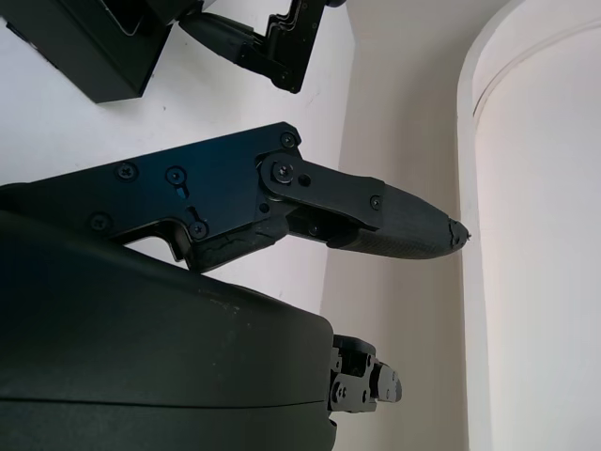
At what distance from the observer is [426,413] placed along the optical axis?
69.1 centimetres

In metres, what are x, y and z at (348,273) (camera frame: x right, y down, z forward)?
(0.086, 0.101, 0.788)

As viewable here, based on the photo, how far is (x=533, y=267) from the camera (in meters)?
0.734

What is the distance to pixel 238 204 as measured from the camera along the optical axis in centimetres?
8.3

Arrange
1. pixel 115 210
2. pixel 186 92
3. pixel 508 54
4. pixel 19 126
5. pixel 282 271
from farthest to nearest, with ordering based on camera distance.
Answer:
pixel 508 54
pixel 282 271
pixel 186 92
pixel 19 126
pixel 115 210

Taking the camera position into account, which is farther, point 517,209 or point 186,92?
point 517,209

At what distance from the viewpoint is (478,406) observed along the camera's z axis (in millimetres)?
527

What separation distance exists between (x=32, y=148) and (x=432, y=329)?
2.365ft

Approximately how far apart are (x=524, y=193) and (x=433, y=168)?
0.688 feet

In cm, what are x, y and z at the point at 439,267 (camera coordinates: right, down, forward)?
(27.9, 8.7, 78.3)

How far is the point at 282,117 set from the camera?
0.502 meters

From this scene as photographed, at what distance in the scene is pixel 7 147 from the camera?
0.624ft

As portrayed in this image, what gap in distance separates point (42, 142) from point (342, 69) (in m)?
0.655

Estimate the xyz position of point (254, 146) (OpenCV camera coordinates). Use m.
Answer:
(-0.013, -0.019, 0.087)

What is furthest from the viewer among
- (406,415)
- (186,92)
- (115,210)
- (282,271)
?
(406,415)

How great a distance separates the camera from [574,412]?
62.7 centimetres

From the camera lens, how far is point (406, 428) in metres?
0.685

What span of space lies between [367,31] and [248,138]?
3.658ft

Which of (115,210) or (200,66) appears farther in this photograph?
(200,66)

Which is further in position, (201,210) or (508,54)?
(508,54)

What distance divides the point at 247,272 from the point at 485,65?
792mm

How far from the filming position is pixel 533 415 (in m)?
0.646

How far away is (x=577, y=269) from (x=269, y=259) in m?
0.609
